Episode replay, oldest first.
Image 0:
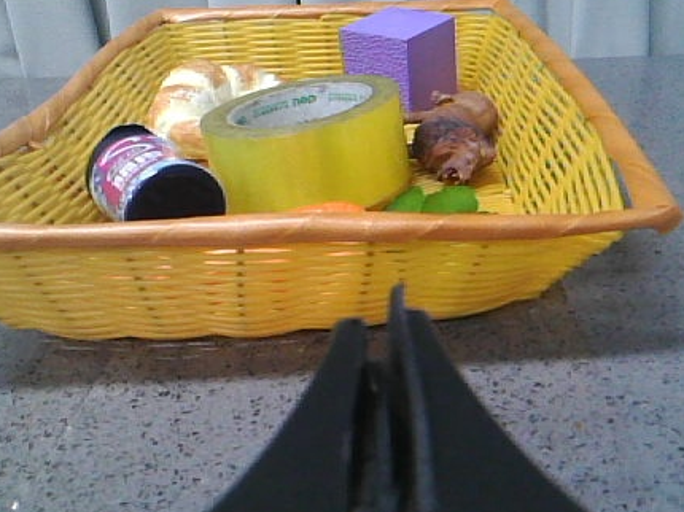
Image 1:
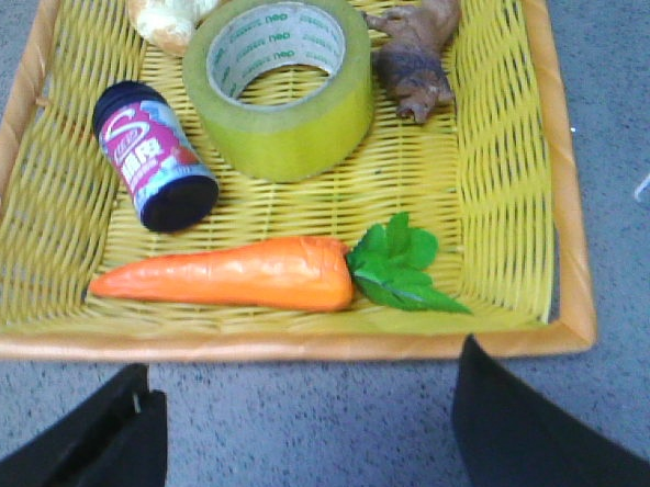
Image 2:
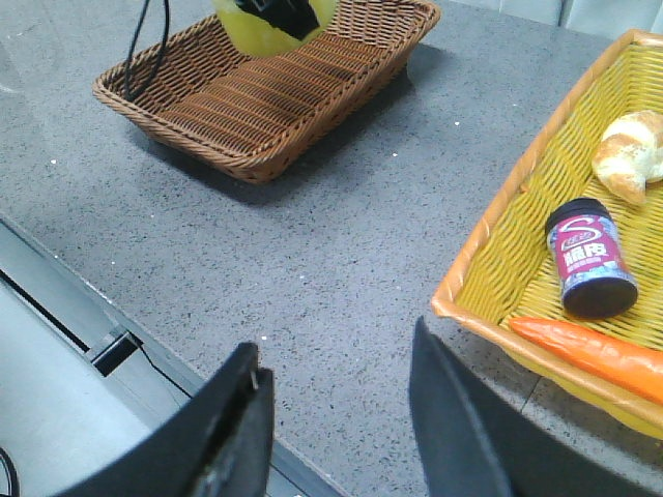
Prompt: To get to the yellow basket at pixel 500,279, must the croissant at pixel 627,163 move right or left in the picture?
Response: left

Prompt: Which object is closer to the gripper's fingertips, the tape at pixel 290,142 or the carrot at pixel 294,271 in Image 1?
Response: carrot

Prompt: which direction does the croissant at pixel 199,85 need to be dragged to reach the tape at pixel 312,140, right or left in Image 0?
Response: right

